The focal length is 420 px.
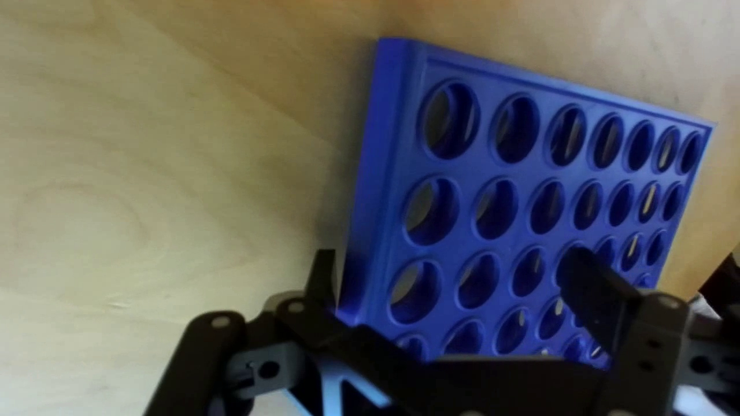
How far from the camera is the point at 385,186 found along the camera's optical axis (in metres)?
0.133

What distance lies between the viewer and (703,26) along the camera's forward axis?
0.732 ft

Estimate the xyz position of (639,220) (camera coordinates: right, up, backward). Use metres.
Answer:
(0.156, -0.006, -0.248)

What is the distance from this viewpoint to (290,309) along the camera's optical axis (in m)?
0.113

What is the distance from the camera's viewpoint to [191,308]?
13.7cm

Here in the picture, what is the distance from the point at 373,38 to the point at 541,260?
0.133 metres

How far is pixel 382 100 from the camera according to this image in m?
0.130

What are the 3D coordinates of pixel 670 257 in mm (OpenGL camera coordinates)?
(276, -43, -393)

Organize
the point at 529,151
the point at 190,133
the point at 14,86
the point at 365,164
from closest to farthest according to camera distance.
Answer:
the point at 14,86
the point at 190,133
the point at 365,164
the point at 529,151

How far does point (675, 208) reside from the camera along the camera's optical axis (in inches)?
10.52

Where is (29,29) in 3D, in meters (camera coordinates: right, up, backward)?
(-0.069, 0.037, -0.086)

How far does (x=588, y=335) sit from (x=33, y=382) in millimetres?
268

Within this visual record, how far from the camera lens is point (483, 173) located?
6.10 inches

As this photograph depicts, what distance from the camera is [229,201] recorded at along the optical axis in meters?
0.126

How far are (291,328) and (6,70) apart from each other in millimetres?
82

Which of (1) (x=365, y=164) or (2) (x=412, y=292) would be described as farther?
(2) (x=412, y=292)

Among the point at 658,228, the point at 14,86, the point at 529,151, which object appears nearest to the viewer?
the point at 14,86

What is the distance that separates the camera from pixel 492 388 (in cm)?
8.7

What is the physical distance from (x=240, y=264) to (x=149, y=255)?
27 millimetres

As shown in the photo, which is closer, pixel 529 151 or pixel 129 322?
pixel 129 322

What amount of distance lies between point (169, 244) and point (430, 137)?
0.090m

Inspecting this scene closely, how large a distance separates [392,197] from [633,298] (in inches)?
3.01

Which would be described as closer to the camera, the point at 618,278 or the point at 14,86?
the point at 14,86
